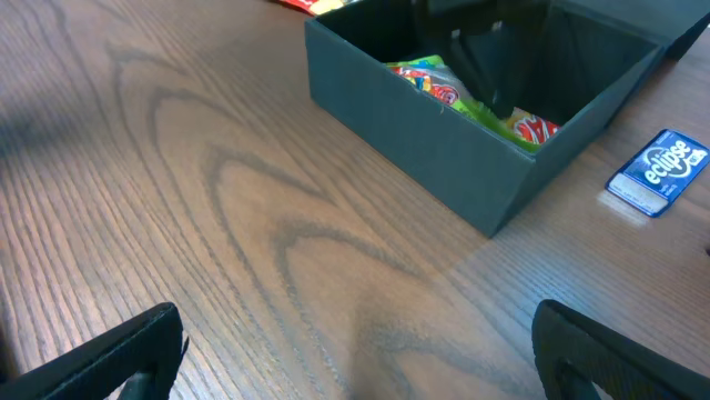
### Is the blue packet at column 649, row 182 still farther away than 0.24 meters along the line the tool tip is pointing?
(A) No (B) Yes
A

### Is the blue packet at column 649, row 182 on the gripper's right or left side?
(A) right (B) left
A

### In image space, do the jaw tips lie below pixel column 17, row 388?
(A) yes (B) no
B

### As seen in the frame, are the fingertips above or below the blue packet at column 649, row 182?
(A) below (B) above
A

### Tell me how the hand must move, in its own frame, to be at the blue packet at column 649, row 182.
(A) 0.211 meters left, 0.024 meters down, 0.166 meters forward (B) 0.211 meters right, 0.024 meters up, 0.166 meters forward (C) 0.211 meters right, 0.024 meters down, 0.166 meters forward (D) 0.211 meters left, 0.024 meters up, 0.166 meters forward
C

